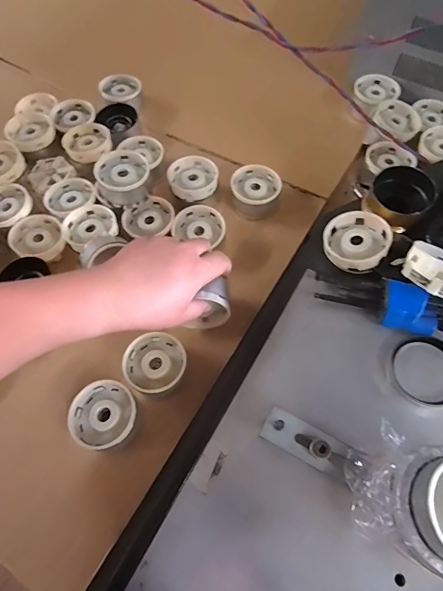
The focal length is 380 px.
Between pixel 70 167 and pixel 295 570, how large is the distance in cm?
53.2

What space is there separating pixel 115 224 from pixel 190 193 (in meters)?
0.10

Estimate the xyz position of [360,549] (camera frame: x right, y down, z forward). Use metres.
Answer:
(0.110, 0.200, 0.298)

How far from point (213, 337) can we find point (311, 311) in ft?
0.40

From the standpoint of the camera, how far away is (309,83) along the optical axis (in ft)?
2.04

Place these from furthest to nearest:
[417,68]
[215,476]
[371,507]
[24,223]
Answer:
[417,68]
[24,223]
[215,476]
[371,507]

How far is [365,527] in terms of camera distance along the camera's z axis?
29.7cm

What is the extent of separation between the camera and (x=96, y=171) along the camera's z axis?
0.48 metres

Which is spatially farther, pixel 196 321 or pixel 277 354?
pixel 196 321

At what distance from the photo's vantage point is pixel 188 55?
0.59 m

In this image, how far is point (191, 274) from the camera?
34.6 centimetres

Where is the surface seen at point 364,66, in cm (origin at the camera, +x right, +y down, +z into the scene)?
(23.9, -38.5, 63.3)

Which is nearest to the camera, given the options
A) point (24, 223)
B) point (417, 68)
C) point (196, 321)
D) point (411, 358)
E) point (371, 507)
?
point (371, 507)

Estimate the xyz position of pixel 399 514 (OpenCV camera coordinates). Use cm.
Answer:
(12.4, 15.3, 26.4)

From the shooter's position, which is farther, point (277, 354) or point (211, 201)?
point (211, 201)

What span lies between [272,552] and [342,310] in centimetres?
22.1

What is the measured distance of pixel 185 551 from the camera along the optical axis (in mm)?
293

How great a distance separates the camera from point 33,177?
1.735 ft

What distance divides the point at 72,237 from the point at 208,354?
23.0cm

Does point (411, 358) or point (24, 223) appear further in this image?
point (24, 223)

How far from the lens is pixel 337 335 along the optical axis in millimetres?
373

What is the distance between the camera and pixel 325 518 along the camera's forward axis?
300 mm

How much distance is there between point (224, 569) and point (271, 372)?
159 mm
